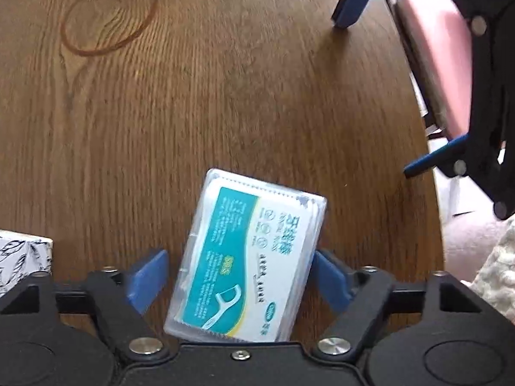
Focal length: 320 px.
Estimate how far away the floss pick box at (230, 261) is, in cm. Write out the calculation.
Actual span ≈ 5.1 cm
Opposite edges: (185, 249), (306, 282)
Apparent span = √((306 − 185)² + (282 − 249)²) = 125 px
Depth = focal length × actual span ÷ apparent span = 320 × 5.1 ÷ 125 = 13.1 cm
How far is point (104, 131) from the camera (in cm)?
16.3
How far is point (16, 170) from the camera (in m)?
0.16
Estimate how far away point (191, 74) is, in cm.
16.7
